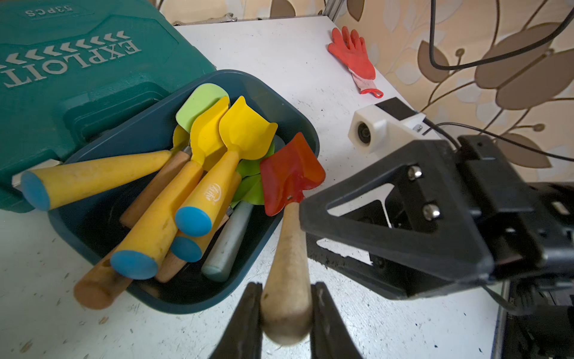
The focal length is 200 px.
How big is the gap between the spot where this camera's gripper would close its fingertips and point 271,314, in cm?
2.6

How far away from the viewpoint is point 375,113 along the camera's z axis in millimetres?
169

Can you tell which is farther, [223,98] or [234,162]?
[223,98]

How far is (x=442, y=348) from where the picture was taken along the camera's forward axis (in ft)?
0.893

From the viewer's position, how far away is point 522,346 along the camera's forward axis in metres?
0.301

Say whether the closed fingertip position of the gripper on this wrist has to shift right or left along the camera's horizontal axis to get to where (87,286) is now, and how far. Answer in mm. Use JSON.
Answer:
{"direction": "left", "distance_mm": 110}

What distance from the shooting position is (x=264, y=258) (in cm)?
24.1

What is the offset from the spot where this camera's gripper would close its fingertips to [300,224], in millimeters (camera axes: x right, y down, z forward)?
(8, -27, 16)

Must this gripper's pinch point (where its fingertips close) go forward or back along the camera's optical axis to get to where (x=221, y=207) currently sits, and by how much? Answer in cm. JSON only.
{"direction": "forward", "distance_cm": 7.2}

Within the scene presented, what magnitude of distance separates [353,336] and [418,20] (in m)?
0.678

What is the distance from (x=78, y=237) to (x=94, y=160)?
54 mm

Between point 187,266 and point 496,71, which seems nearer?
point 187,266

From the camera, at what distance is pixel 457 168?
10.5cm

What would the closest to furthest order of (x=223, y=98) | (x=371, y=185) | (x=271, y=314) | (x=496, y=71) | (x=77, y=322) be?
1. (x=271, y=314)
2. (x=371, y=185)
3. (x=77, y=322)
4. (x=223, y=98)
5. (x=496, y=71)

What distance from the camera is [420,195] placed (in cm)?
10.0

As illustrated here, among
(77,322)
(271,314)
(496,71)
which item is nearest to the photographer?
(271,314)

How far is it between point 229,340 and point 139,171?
17.2cm

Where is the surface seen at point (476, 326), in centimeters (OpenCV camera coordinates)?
(29.4, 21.3, 30.8)

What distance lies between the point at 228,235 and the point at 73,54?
0.237 meters

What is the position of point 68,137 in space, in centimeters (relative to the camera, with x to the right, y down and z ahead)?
(-19.1, -3.4, 17.5)

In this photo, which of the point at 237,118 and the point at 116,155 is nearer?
the point at 116,155

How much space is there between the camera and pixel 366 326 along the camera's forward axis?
0.249m

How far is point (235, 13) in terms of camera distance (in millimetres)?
447

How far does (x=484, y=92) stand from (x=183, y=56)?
658 millimetres

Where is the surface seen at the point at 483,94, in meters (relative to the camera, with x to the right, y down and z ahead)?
(0.483, -0.193, 0.490)

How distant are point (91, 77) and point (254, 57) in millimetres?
274

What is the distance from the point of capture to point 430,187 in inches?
3.86
